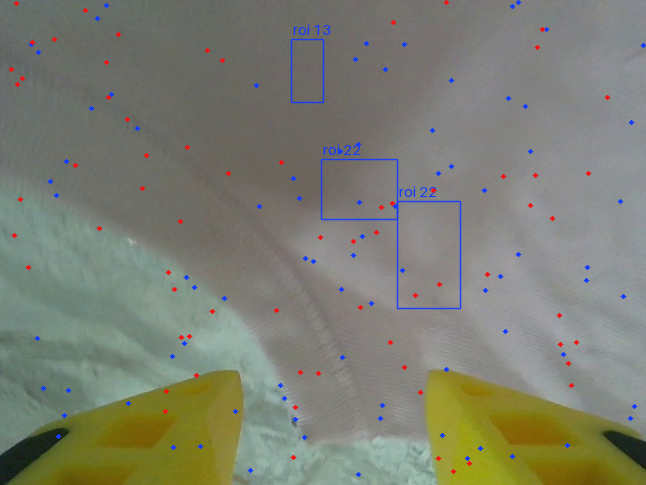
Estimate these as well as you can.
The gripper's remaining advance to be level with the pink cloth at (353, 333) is 5.4 cm.
